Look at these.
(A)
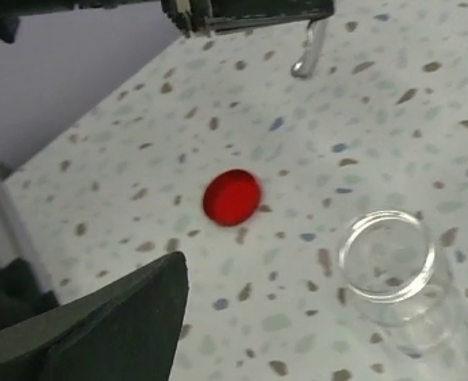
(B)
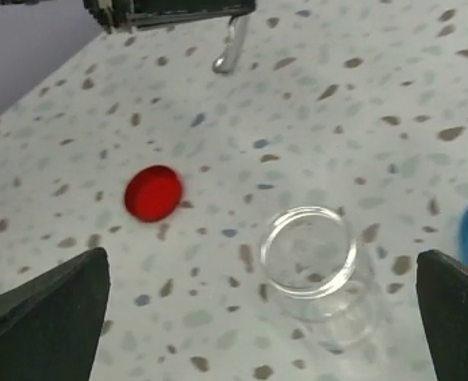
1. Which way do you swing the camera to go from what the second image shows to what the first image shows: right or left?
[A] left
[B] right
[A] left
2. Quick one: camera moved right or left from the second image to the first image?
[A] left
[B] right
[A] left
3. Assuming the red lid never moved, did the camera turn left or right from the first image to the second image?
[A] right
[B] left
[A] right
